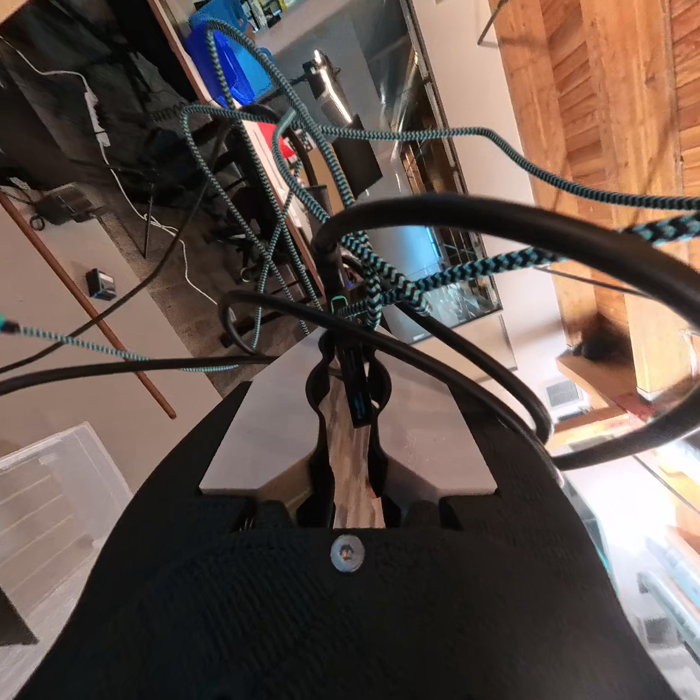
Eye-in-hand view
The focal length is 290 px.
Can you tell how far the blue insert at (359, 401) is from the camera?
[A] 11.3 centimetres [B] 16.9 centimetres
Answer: [A] 11.3 centimetres
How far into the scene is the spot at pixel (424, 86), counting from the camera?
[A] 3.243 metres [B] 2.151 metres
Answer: [A] 3.243 metres
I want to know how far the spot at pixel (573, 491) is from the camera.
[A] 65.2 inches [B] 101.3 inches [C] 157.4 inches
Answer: [C] 157.4 inches
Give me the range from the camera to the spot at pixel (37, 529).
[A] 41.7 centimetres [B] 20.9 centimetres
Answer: [A] 41.7 centimetres
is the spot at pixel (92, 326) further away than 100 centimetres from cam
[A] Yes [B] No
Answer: [B] No
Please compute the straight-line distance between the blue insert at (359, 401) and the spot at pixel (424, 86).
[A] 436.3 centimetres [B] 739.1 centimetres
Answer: [A] 436.3 centimetres
